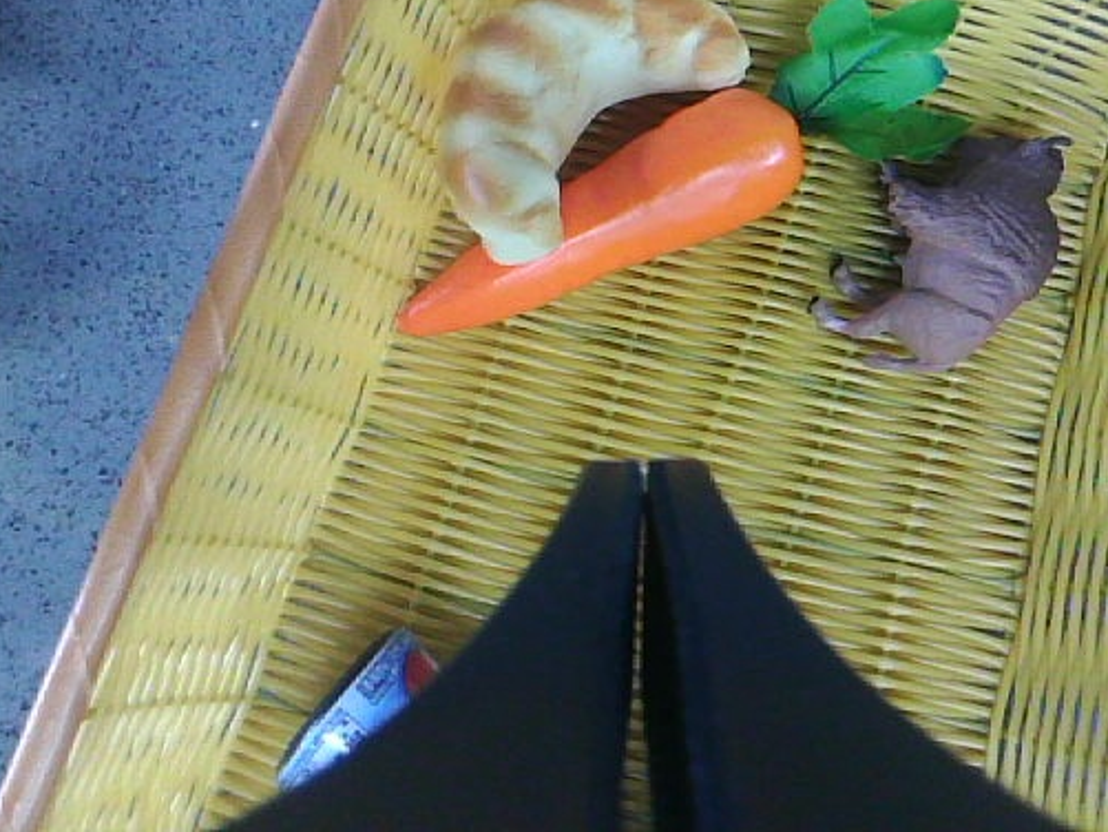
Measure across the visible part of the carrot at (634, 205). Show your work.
Actual span ≈ 14.3 cm
Opposite edges: (398, 324), (797, 124)
Span in the image = √((797 − 398)² + (324 − 124)²) = 446 px
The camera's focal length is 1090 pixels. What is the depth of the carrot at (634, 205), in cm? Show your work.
Distance = focal length × actual span ÷ span in the image = 1090 × 14.3 ÷ 446 = 34.9 cm
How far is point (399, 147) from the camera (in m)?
0.347
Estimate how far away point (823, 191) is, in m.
0.372
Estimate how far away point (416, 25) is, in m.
0.346
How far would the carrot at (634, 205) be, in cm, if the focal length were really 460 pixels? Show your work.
Distance = focal length × actual span ÷ span in the image = 460 × 14.3 ÷ 446 = 14.7 cm
